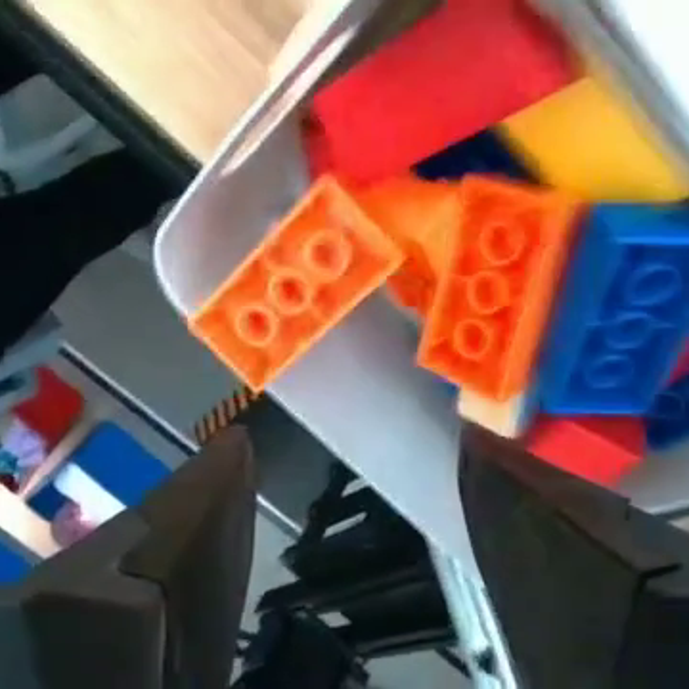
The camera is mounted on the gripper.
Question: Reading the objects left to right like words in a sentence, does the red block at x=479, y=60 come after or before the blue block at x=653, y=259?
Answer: Before.

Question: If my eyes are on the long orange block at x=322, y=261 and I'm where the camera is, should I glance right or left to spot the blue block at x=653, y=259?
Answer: Right.

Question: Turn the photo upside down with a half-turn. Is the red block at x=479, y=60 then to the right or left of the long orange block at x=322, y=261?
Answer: Left.

